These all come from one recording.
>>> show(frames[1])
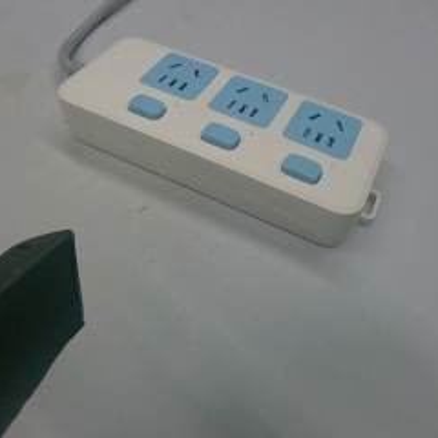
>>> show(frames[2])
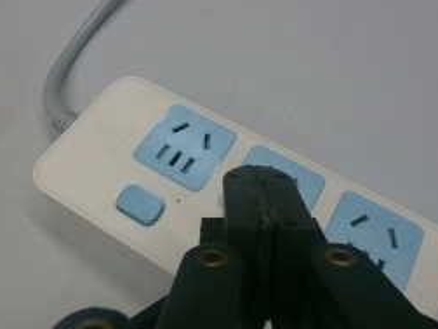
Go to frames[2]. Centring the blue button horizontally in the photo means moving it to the right.
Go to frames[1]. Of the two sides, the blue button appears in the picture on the right.
